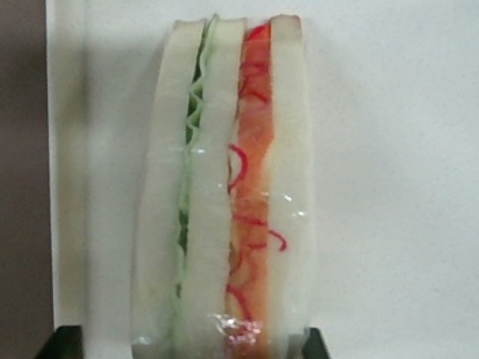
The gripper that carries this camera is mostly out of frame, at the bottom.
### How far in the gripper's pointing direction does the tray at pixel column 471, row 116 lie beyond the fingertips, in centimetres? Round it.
approximately 5 cm

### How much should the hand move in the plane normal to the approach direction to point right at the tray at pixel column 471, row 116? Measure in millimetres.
right: 106 mm, then up: 68 mm

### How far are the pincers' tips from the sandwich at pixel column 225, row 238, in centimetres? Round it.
approximately 4 cm

